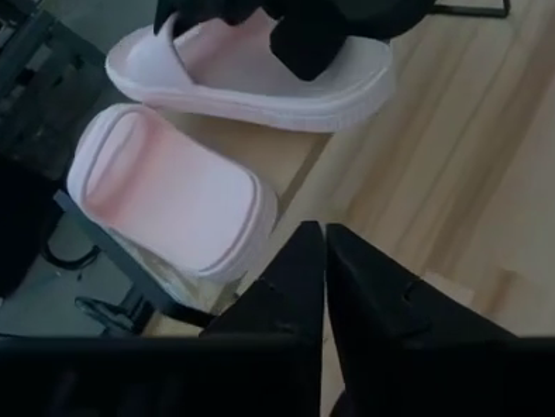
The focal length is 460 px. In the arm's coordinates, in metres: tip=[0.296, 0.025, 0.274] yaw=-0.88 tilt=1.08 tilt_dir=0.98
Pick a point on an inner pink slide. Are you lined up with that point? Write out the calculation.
Inner pink slide: pixel (248, 65)
Going straight down, the gripper lands: below the picture
Error right in the picture ≈ -0.087 m
Error up in the picture ≈ 0.212 m
Picture right, in the arm's axes = (cos(yaw), sin(yaw)) = (cos(-0.88), sin(-0.88)) = (0.637, -0.771)
Picture up, in the arm's axes = (-sin(yaw), cos(yaw)) = (0.771, 0.637)
Move = error right × picture right + error up × picture up = -0.087 × (0.637, -0.771) + 0.212 × (0.771, 0.637) = (0.108, 0.202) m
New position = tip + move = (0.296, 0.025) + (0.108, 0.202) = (0.404, 0.227) m
Distance to move = √(0.108² + 0.202²) = 0.229 m
Lined up (within 0.02 m)? 0.229 ≥ 0.02, so no
